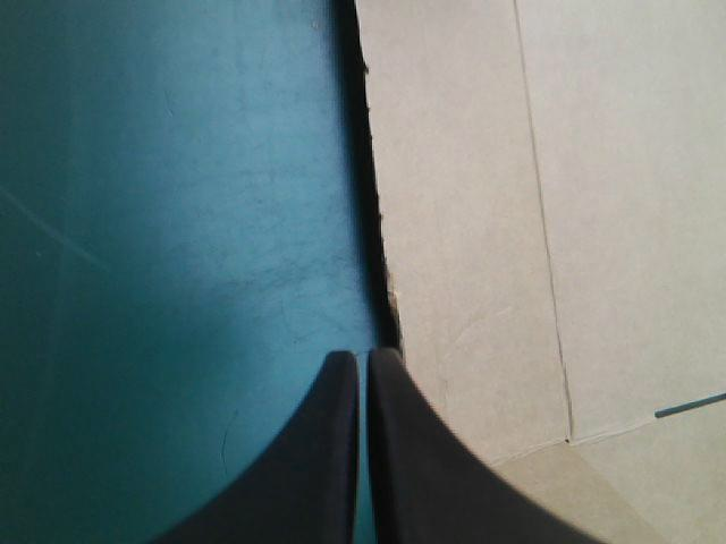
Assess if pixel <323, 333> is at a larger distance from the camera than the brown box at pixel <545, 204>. Nope.
